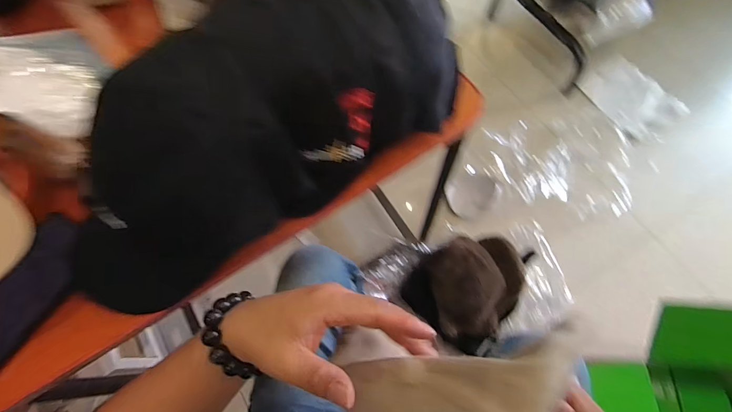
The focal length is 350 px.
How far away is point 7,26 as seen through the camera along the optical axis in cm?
50.9

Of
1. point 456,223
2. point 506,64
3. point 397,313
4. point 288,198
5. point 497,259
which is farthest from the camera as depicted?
point 506,64

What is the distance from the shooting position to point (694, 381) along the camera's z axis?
2.785ft

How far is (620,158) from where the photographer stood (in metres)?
1.079

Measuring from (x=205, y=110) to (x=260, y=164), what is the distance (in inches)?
2.13

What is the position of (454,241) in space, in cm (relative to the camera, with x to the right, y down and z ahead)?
(23.2, 9.4, 93.1)

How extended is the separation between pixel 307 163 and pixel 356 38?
0.109 m

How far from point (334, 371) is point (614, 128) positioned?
1234 millimetres

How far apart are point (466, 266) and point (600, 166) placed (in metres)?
0.602

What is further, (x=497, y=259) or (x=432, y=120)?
(x=497, y=259)

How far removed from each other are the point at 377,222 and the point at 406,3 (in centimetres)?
72.8

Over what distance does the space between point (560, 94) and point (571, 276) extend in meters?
0.640

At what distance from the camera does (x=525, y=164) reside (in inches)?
42.34

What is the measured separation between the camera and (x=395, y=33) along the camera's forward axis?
291mm

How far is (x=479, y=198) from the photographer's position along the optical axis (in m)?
1.052

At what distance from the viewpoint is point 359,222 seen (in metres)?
1.016

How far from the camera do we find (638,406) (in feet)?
2.291

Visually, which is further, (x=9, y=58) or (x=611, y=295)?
(x=611, y=295)

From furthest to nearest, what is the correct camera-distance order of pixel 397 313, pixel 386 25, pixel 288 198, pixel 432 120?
pixel 432 120 > pixel 288 198 > pixel 386 25 > pixel 397 313

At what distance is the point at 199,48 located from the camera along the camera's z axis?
0.255m

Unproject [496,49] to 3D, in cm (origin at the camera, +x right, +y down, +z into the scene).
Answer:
(51.6, -62.2, 140.0)

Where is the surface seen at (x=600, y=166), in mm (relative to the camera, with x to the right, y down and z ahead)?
(728, -122, 1098)

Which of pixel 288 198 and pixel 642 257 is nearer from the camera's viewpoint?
pixel 288 198
